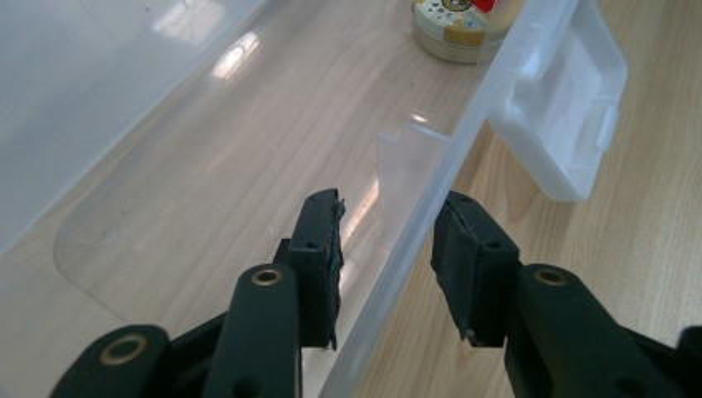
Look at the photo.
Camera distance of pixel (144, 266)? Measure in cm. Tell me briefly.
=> From the lens, pixel (144, 266) is about 18.4 cm away.
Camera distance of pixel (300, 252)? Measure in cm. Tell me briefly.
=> From the lens, pixel (300, 252) is about 7.6 cm away.
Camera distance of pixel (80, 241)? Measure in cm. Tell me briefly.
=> From the lens, pixel (80, 241) is about 19.2 cm away.
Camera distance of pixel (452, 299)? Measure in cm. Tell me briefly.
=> From the lens, pixel (452, 299) is about 8.9 cm away.
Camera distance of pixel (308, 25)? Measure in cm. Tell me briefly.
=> From the lens, pixel (308, 25) is about 25.3 cm away.
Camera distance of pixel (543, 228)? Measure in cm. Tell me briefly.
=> From the lens, pixel (543, 228) is about 17.9 cm away.
